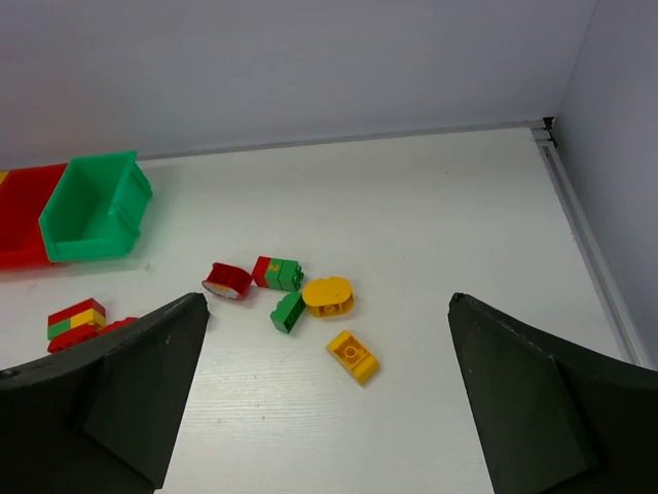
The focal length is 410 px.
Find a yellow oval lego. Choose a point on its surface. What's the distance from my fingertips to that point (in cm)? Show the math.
Where the fingertips would meet: at (325, 302), depth ≈ 14.9 cm
Yellow oval lego: at (327, 297), depth ≈ 50.6 cm
Forward = object depth - fingertip depth = 50.6 - 14.9 = 35.7 cm
Right of the fingertips ≈ 0.2 cm
Down from the fingertips ≈ 4.4 cm
Straight-line distance = sqrt(forward^2 + right^2 + down^2) = sqrt(35.7^2 + 0.2^2 + 4.4^2) = 36.0 cm
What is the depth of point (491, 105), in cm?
69.5
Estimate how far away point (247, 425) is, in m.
0.457
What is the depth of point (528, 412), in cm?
8.9
